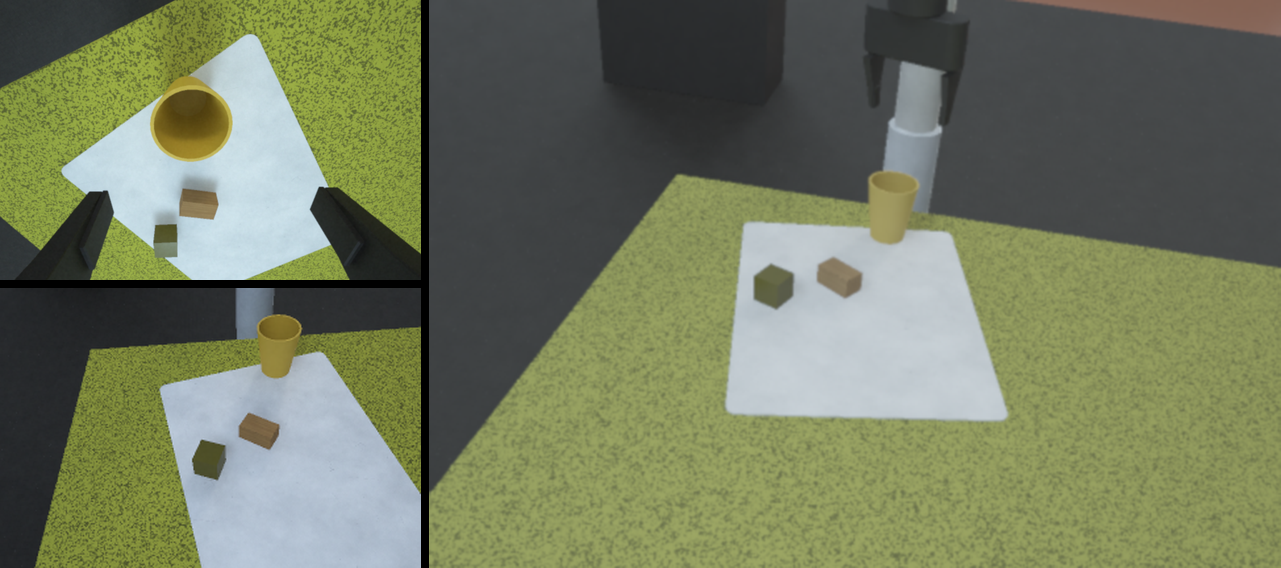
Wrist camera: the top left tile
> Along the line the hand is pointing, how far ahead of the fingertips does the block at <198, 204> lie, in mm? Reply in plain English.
In the gripper's forward direction, the gap from the tips to the block at <198, 204> measures 139 millimeters.
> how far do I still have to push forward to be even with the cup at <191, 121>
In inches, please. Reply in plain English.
Projected onto the approach axis, the distance from the fingertips to the cup at <191, 121> comes to 6.1 inches.
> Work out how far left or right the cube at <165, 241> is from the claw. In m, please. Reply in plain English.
Taken left-right from the claw, the cube at <165, 241> is located 0.041 meters to the left.
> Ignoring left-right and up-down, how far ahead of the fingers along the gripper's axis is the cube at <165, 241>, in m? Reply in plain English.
The remaining forward travel before the fingers are even with the cube at <165, 241> is 0.129 meters.
